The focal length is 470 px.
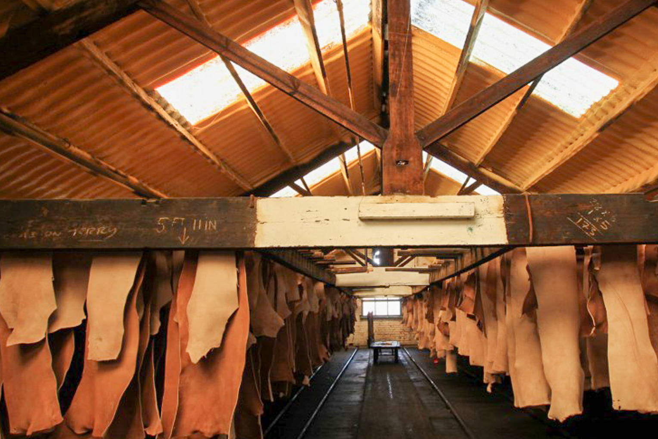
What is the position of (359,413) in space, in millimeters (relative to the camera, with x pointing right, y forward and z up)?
(514, 7555, -3087)

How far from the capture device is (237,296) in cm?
250

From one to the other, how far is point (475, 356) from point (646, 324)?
2.59 meters

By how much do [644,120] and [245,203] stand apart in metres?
5.34

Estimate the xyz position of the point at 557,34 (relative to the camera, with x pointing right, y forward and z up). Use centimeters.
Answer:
(255, 483, 206)

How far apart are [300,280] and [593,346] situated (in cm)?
343

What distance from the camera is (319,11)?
19.3 feet

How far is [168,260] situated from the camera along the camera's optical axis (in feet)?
8.91

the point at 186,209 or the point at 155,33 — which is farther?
the point at 155,33

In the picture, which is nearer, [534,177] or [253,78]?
[253,78]

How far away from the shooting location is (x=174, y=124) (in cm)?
656

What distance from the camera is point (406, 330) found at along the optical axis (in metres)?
23.3

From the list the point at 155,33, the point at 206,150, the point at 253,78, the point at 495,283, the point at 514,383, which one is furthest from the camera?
the point at 206,150

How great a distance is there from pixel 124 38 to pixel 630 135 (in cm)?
617

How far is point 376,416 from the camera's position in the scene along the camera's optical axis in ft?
23.8

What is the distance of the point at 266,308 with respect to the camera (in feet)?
10.8

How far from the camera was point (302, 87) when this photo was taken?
370 cm

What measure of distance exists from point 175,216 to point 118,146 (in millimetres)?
4462

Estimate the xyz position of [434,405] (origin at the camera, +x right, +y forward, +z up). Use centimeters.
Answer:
(183, 792, -316)

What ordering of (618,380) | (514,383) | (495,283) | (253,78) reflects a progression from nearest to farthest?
(618,380)
(514,383)
(495,283)
(253,78)

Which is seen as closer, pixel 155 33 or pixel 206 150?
pixel 155 33

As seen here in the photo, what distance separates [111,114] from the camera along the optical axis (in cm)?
581

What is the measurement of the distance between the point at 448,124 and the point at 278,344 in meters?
2.46
